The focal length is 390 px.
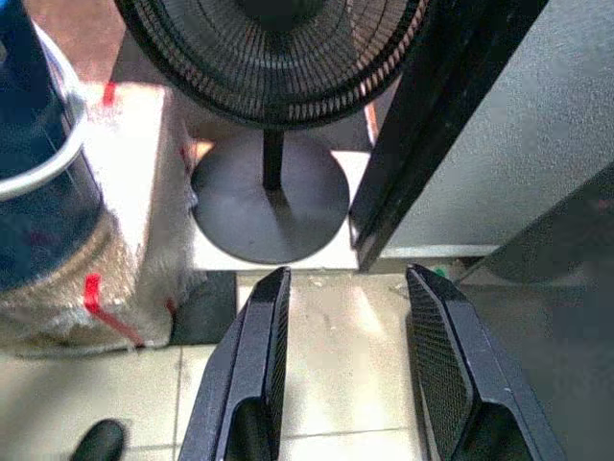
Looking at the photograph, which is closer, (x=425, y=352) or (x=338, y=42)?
(x=425, y=352)

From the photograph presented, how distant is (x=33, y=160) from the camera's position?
0.378 m

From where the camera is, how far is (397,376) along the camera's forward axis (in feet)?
2.515

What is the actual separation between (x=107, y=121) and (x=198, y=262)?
0.980 ft

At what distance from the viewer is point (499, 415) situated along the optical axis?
0.067m

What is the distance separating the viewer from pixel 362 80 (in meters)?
0.515

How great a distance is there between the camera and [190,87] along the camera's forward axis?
50.9 cm

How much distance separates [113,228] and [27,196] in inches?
5.78

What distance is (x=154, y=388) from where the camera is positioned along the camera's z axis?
69.2 centimetres

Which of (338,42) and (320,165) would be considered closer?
(338,42)

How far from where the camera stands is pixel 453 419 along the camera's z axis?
8.0 cm

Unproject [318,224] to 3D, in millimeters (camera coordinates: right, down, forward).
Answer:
(31, -5, 831)

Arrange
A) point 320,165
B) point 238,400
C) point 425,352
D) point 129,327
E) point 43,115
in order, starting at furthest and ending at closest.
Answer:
point 320,165
point 129,327
point 43,115
point 425,352
point 238,400

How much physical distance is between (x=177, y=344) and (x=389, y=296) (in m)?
0.442

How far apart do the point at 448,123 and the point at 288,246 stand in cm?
41.9

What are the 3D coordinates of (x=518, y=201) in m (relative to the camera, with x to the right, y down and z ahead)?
(0.356, -0.043, 0.642)

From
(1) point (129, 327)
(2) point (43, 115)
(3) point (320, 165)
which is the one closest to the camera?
(2) point (43, 115)

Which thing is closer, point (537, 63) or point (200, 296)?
point (537, 63)

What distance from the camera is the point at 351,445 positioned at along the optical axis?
0.694m

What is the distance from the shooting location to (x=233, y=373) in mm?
72

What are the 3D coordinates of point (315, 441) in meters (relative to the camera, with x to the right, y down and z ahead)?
(0.019, 0.380, 0.688)

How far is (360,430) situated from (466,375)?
2.389 ft

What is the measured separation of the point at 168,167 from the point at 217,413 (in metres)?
0.688
